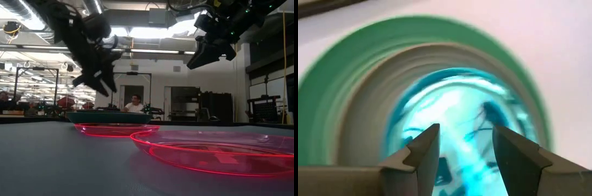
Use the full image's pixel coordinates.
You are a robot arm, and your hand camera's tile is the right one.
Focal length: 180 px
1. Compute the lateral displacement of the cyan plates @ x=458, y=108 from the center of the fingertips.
It's 0.1cm left.
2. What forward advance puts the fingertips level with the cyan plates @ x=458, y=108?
6.5cm more.
